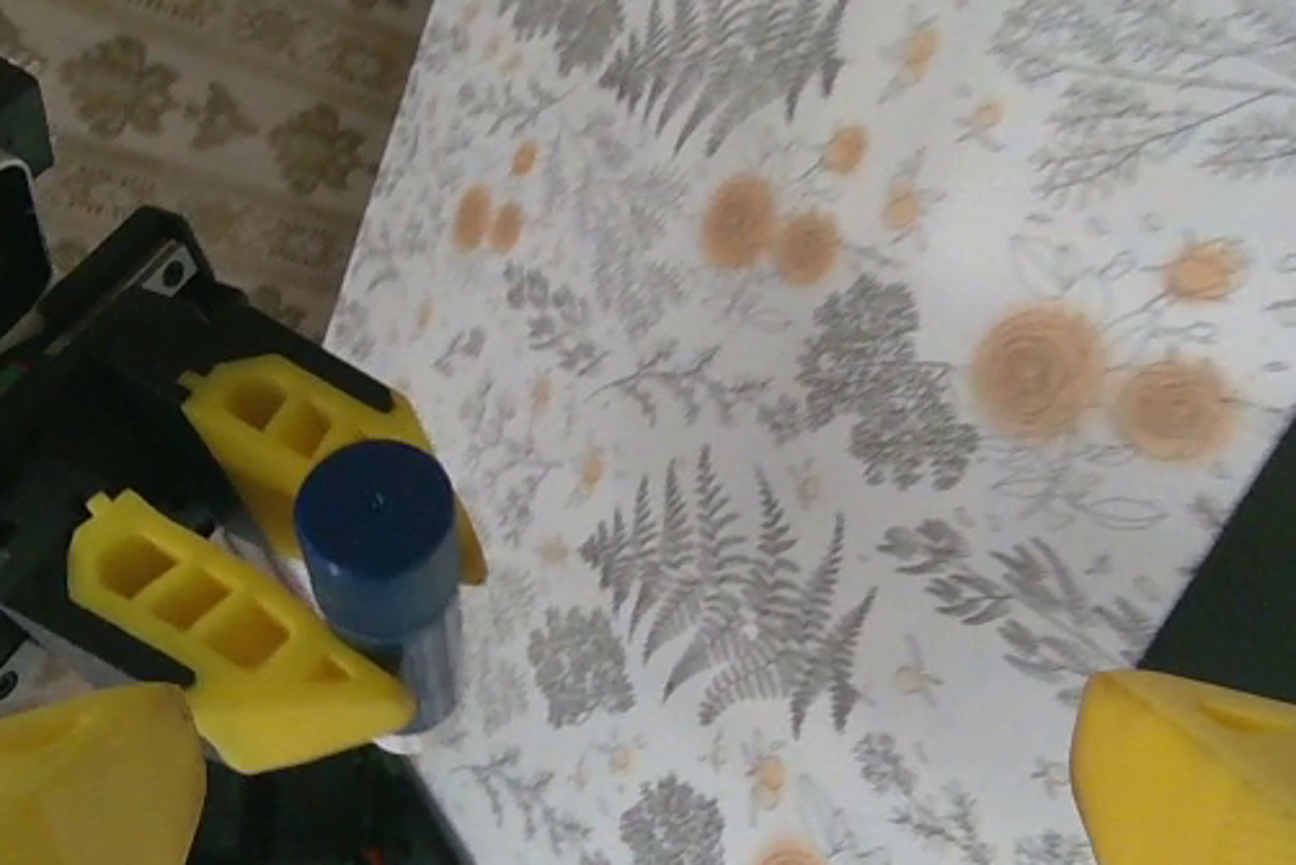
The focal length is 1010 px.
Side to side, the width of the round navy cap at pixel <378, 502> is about 2.3 cm.
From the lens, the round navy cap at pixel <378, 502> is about 15.8 cm away.
